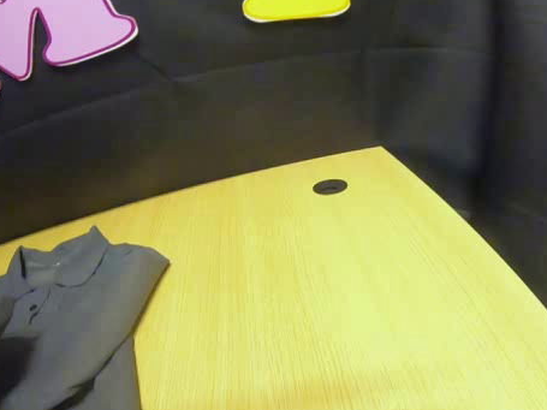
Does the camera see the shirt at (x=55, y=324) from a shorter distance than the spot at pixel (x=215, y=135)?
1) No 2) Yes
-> 2)
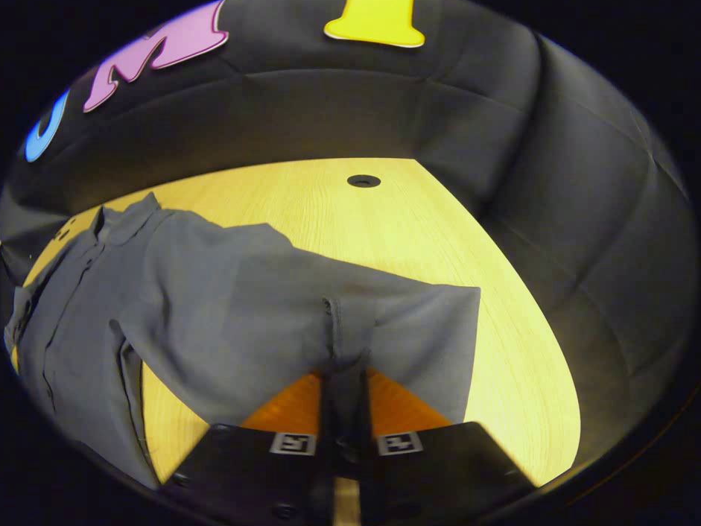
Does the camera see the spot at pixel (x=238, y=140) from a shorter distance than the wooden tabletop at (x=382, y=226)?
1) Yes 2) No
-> 2)
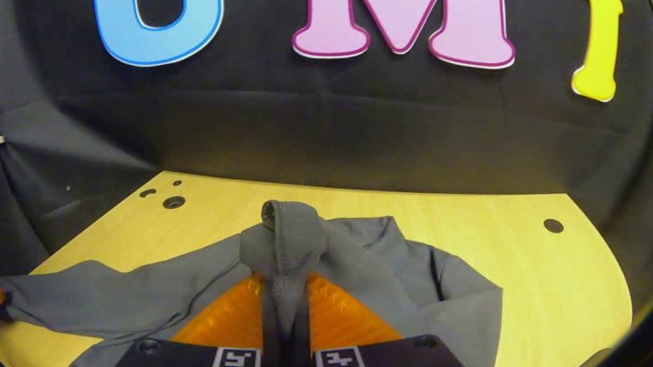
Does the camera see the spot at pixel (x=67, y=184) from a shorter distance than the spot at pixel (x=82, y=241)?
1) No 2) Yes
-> 1)
